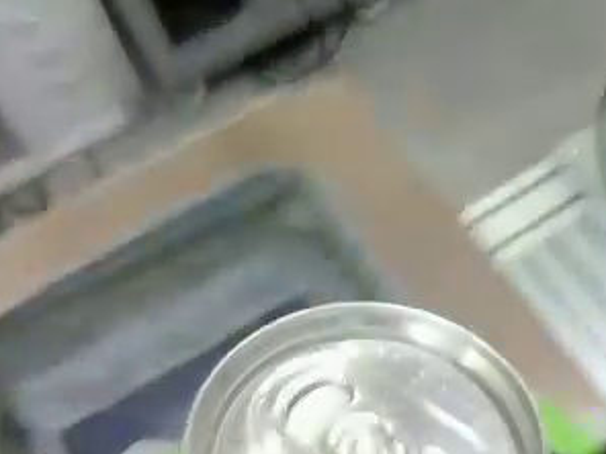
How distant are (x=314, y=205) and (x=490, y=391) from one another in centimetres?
27.5

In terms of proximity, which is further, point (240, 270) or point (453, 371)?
point (240, 270)

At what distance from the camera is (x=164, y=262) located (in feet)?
1.301

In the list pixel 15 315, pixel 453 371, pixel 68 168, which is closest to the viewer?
pixel 453 371

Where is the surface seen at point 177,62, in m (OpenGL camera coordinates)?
(-0.265, 0.341, -1.514)

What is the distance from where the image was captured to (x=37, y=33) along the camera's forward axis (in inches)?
53.78

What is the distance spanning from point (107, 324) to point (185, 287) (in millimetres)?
49

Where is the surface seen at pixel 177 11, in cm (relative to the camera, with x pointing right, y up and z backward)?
(-27.0, 45.4, -151.6)

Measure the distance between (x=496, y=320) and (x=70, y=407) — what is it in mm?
243

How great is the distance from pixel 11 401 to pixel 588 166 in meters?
0.462

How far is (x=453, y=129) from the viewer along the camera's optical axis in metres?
1.481

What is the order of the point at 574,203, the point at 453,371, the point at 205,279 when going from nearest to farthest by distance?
the point at 453,371, the point at 205,279, the point at 574,203

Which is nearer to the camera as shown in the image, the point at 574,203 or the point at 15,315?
the point at 15,315

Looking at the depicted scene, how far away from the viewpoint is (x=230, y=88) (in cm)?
162.8

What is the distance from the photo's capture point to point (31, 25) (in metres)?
1.346

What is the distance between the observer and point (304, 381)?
4.35 inches

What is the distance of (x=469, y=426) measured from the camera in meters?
0.103

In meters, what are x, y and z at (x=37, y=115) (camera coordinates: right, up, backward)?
(-0.571, 0.232, -1.517)

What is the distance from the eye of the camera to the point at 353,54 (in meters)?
1.633

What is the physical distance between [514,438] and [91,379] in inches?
13.67

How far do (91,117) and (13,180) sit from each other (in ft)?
0.749

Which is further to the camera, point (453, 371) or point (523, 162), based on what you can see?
point (523, 162)

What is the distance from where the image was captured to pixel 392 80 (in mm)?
1576
